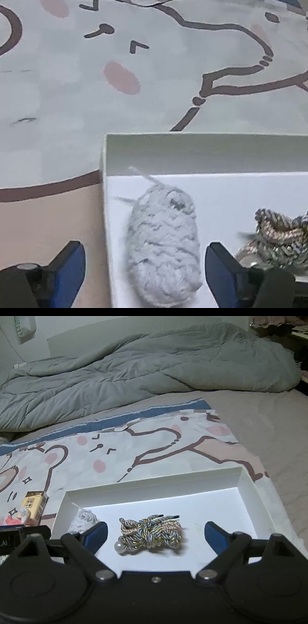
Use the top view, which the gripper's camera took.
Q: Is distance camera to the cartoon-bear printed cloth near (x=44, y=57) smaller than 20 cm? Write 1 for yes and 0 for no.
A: 0
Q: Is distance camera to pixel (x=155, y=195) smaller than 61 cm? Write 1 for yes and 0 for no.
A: 1
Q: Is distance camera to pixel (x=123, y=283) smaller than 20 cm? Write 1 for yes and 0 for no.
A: 0
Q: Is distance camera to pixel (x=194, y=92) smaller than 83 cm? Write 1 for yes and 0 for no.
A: 1
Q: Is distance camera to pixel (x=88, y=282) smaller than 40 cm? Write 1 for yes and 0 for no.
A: 1
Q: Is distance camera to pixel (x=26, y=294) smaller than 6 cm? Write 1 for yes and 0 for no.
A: 0
